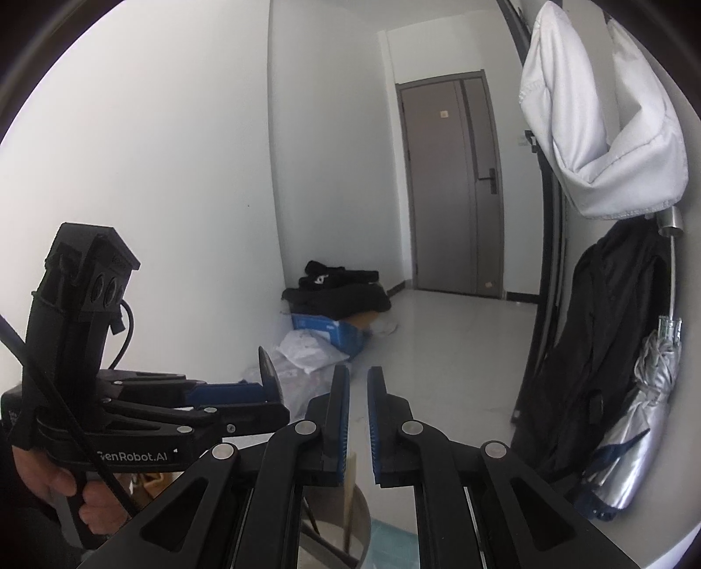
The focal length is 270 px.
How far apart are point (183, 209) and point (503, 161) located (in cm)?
211.6

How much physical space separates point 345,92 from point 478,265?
5.665ft

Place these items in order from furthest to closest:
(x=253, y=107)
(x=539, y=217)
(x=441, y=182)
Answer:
(x=441, y=182)
(x=539, y=217)
(x=253, y=107)

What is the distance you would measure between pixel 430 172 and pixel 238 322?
191.3 centimetres

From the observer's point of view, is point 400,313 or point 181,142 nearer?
point 181,142

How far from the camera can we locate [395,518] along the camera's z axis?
561mm

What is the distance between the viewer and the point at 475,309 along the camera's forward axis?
1.911 meters

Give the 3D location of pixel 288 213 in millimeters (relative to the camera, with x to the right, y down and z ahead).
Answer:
(-356, -461, 1285)

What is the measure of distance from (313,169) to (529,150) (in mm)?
1608

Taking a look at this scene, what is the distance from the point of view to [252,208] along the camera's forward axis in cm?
108.3

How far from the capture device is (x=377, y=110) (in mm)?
1807

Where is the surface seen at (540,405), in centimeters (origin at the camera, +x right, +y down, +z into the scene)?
(21.1, 11.7, 24.5)

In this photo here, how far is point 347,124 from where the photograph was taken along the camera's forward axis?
1546 mm

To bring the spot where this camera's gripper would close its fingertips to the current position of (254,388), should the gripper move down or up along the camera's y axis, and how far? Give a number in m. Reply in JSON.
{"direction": "down", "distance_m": 0.021}

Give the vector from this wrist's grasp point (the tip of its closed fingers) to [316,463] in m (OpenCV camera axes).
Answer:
(-0.013, 0.009, -0.062)

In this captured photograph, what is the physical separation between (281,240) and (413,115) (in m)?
1.718

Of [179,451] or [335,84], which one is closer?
[179,451]

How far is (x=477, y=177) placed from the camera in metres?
1.844

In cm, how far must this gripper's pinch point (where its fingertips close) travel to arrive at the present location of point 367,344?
144.2

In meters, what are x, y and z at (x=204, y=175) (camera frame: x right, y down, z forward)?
(-0.612, -0.514, 0.859)

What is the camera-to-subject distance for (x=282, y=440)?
0.233ft

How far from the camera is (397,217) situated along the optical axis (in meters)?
2.256

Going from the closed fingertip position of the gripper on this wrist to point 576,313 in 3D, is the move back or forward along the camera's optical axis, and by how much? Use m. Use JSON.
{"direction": "forward", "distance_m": 0.081}

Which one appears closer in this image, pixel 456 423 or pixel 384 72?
pixel 456 423

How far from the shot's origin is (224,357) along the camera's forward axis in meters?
1.060

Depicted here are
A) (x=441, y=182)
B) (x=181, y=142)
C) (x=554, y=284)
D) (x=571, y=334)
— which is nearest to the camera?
(x=571, y=334)

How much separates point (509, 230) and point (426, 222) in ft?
2.389
